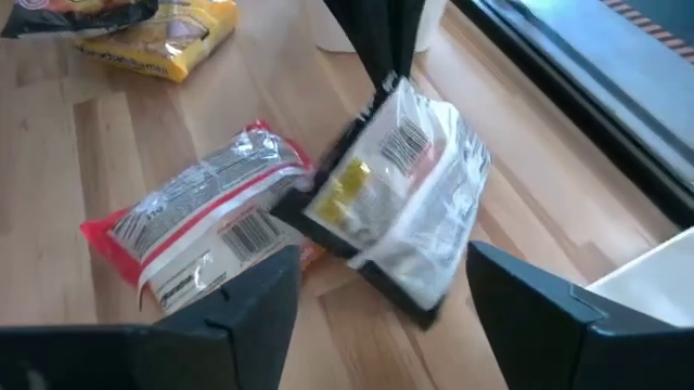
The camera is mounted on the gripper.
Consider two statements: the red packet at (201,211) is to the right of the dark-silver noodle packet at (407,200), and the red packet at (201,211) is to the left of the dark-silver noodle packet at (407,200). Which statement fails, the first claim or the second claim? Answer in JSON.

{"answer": "the first claim"}

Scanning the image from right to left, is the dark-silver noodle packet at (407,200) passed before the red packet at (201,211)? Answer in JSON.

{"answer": "yes"}

